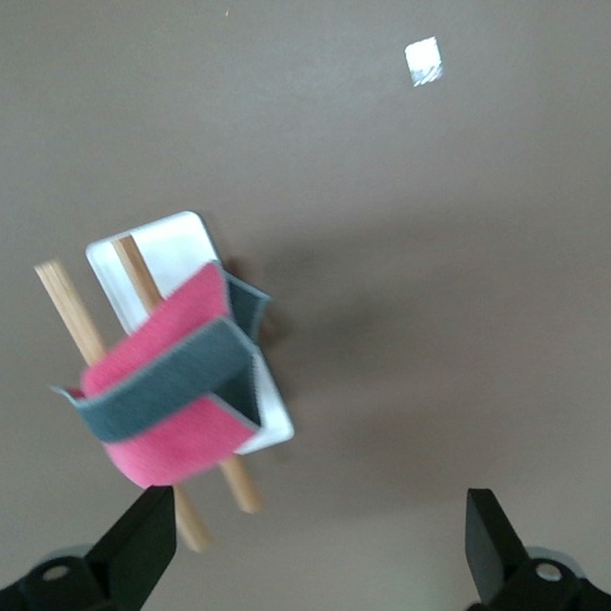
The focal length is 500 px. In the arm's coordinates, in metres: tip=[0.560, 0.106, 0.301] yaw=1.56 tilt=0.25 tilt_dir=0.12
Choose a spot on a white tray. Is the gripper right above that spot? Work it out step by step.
White tray: pixel (176, 247)
Spot straight below the gripper: (329, 267)
Error right in the picture: about -0.135 m
Error up in the picture: about 0.025 m
Picture right, in the arm's axes = (cos(yaw), sin(yaw)) = (cos(1.56), sin(1.56)) = (0.011, 1.000)
Picture up, in the arm's axes = (-sin(yaw), cos(yaw)) = (-1.000, 0.011)
Move = error right * picture right + error up * picture up = -0.135 * (0.011, 1.000) + 0.025 * (-1.000, 0.011) = (-0.026, -0.135) m
Target = tip + move = (0.560, 0.106) + (-0.026, -0.135) = (0.534, -0.029) m
Distance to move = sqrt((-0.026)^2 + (-0.135)^2) = 0.137 m
Lined up (within 0.02 m)? 0.137 >= 0.02, so no
